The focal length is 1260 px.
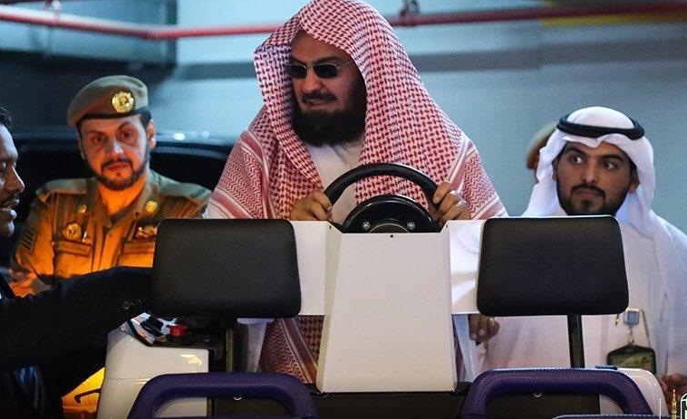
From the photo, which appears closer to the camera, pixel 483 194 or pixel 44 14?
pixel 483 194

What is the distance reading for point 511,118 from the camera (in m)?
10.5

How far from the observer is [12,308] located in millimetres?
2371

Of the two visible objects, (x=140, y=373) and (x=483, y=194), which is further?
(x=483, y=194)

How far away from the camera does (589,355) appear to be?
363cm

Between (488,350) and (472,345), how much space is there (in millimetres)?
585

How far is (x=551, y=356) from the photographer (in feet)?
12.0

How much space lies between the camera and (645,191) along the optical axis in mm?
3906

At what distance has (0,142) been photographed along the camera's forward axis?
267 cm

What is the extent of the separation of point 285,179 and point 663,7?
599 centimetres

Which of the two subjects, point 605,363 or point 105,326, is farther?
point 605,363

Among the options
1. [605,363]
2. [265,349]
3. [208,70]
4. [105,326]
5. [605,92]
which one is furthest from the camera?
[208,70]

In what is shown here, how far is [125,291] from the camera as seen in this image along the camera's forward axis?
2.44 meters

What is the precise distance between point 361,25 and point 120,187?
1.45 meters

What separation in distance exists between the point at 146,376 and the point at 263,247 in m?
0.37

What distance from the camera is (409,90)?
3148 millimetres

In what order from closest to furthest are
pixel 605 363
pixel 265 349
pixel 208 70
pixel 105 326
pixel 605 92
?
pixel 105 326 < pixel 265 349 < pixel 605 363 < pixel 605 92 < pixel 208 70

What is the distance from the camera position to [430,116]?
10.3 ft

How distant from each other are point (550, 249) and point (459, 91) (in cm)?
838

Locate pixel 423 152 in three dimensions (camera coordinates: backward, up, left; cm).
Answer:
(-311, 14, -20)

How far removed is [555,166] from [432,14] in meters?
6.30

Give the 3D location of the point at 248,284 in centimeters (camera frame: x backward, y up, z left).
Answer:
(-241, -14, 18)

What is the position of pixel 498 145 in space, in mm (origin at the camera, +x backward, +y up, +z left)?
(-10536, 537, -1288)
